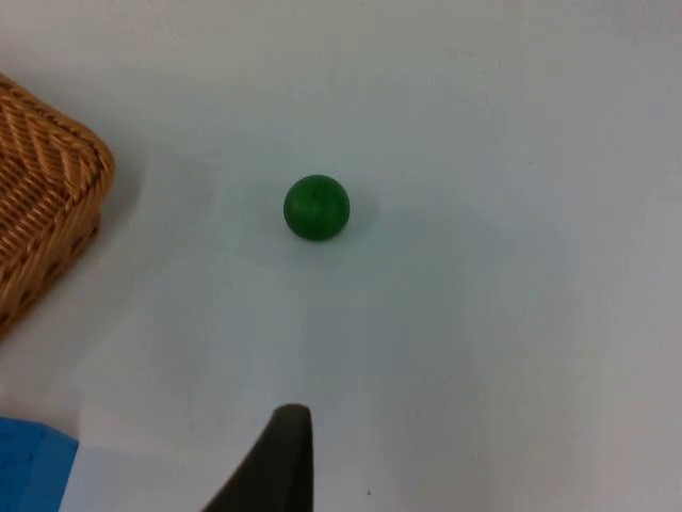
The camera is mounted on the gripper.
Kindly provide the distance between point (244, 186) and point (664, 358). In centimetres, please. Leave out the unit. 30.1
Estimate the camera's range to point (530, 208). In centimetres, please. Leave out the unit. 45.6
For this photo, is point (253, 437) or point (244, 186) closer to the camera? point (253, 437)
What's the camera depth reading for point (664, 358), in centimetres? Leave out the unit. 40.6
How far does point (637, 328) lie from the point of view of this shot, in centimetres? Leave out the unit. 41.5
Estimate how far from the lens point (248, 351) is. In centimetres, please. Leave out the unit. 41.5
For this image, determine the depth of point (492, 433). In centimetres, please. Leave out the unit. 38.8
